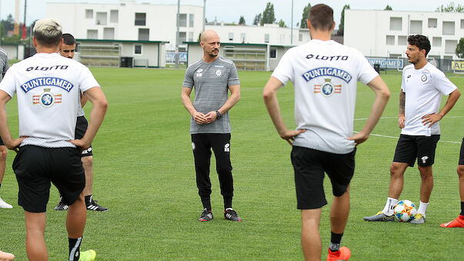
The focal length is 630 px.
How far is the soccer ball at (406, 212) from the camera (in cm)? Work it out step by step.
Endpoints: (393, 210), (416, 210)
True span ≈ 26.6 cm
Apparent span = 416 − 393 = 23 px
Depth = focal length × true span / apparent span = 630 × 26.6 / 23 = 728.6 cm
